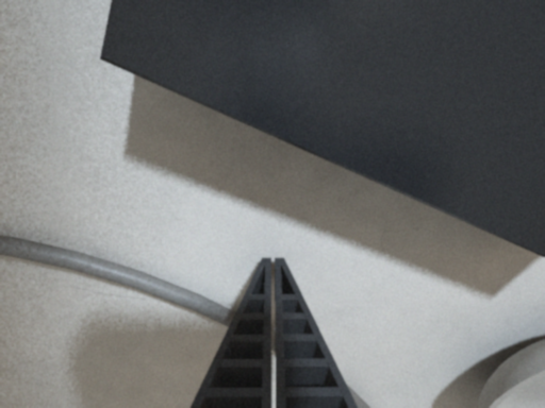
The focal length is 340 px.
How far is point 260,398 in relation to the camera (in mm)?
68

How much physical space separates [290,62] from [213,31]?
0.52 inches

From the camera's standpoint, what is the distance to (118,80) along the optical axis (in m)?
0.079

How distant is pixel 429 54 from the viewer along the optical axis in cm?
5.7

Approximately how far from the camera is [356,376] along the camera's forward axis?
0.147 m

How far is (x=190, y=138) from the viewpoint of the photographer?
0.087 meters

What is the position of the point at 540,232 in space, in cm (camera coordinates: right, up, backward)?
(6.1, -0.6, -7.8)

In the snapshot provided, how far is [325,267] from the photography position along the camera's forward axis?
11.2 cm

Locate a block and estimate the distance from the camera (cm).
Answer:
[369,89], 6.0 cm

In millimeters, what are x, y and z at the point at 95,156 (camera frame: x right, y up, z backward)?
(-46, 12, -89)

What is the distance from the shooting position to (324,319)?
4.97 inches

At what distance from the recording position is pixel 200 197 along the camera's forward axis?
0.097 meters
